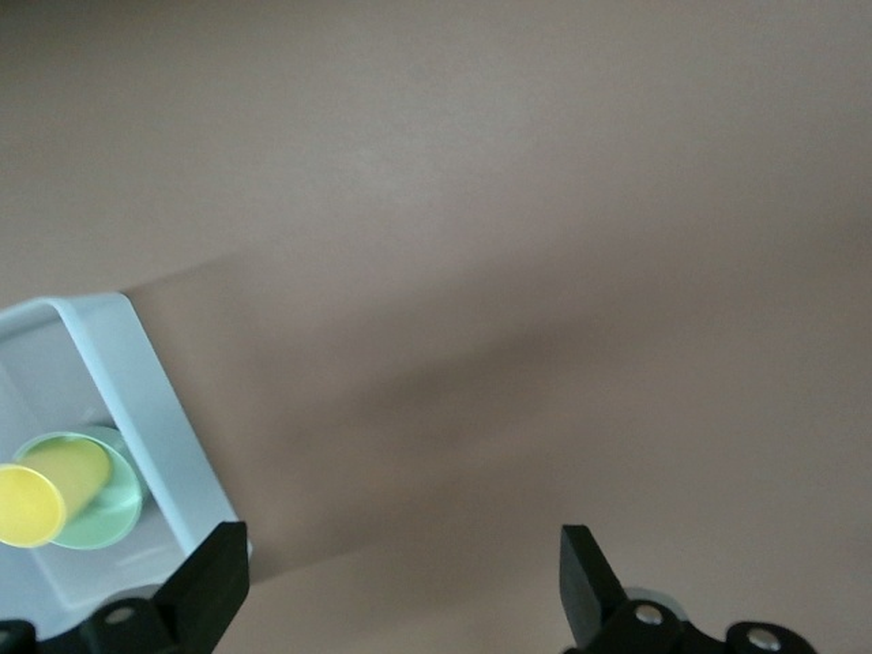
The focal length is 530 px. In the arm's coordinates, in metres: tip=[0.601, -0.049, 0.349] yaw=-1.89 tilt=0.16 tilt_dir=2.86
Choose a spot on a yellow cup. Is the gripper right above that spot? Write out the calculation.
Yellow cup: pixel (27, 506)
Spot straight below the gripper: (426, 304)
Gap right in the picture ≈ -0.334 m
Gap up in the picture ≈ -0.140 m
Picture right, in the arm's axes = (cos(yaw), sin(yaw)) = (cos(-1.89), sin(-1.89)) = (-0.314, -0.949)
Picture up, in the arm's axes = (-sin(yaw), cos(yaw)) = (0.949, -0.314)
Move = gap right × picture right + gap up × picture up = -0.334 × (-0.314, -0.949) + (-0.140) × (0.949, -0.314) = (-0.028, 0.361) m
Target = tip + move = (0.601, -0.049) + (-0.028, 0.361) = (0.573, 0.312) m
Length of the move = √((-0.028)² + 0.361²) = 0.362 m
Lined up (within 0.02 m)? 0.362 ≥ 0.02, so no
